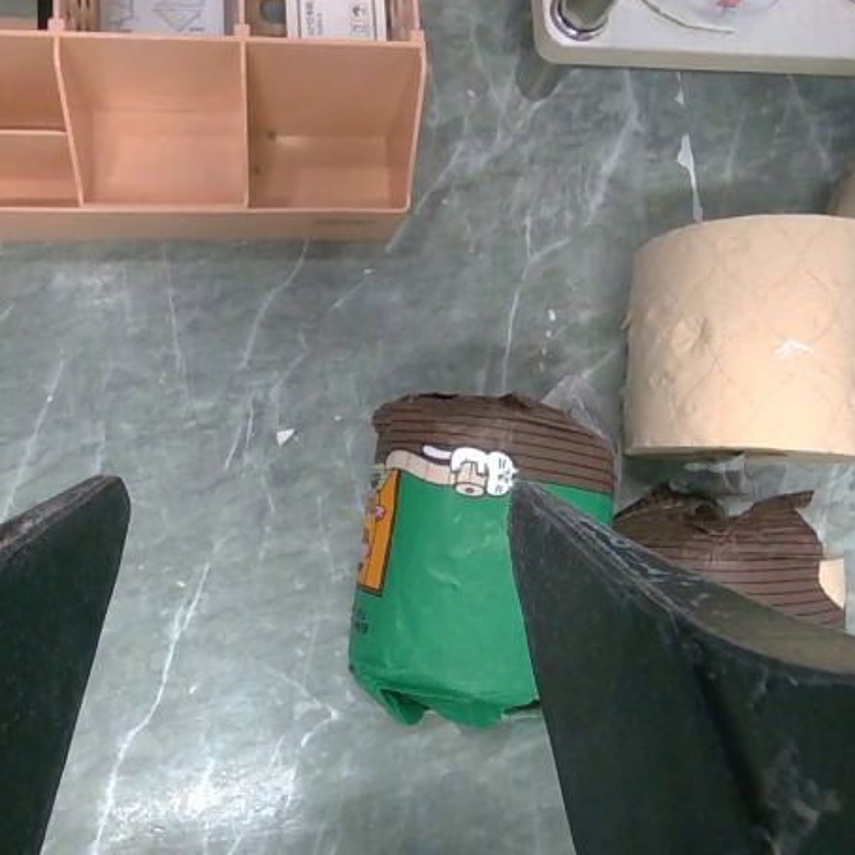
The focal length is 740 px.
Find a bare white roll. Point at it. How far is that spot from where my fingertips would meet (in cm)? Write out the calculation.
Where the fingertips would meet: pixel (350, 501), depth ≈ 14.9 cm
Bare white roll: pixel (750, 307), depth ≈ 33.0 cm
Ahead = object depth − fingertip depth = 33.0 − 14.9 = 18.1 cm
Right of the fingertips ≈ 18.1 cm
Down from the fingertips ≈ -6.4 cm
Total distance = √(ahead² + right² + down²) = √(18.1² + 18.1² + (-6.4)²) = 26.4 cm
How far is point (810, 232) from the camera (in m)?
0.329
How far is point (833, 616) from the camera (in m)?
0.318
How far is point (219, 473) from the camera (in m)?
0.392
